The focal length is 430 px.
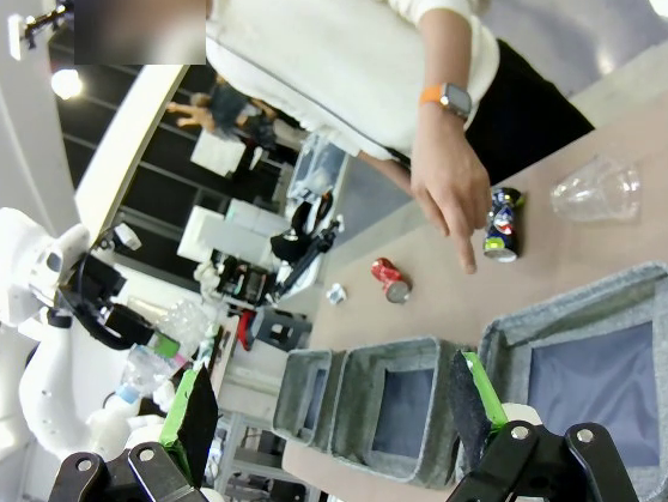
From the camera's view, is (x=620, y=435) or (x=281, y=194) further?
(x=281, y=194)

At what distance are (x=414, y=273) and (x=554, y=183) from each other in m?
0.367

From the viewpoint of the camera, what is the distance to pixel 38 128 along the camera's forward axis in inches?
98.18

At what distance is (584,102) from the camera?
1.718m

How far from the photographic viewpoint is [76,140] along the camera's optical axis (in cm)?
520.1

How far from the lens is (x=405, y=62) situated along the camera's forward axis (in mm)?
670

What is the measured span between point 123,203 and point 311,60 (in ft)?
18.349

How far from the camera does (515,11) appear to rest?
245.8 cm

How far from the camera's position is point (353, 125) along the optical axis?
810 millimetres

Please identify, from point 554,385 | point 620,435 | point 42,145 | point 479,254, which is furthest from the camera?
point 42,145

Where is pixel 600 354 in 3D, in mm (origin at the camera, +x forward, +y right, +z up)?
(430, 307, -116)

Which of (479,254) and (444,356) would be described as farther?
(479,254)

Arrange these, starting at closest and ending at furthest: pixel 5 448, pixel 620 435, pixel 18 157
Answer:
pixel 620 435 → pixel 18 157 → pixel 5 448

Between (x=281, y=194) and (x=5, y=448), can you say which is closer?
(x=5, y=448)

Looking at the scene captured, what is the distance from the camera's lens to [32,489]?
12.109ft

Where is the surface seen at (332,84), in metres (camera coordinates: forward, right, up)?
(0.724, -0.001, 0.288)

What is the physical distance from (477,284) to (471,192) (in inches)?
10.44

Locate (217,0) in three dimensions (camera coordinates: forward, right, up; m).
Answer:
(0.621, -0.187, 0.411)

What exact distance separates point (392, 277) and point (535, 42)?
2111mm

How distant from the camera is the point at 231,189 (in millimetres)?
5822

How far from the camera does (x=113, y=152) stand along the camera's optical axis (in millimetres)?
5374

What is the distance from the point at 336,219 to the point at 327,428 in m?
1.144

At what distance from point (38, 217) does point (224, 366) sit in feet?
6.959
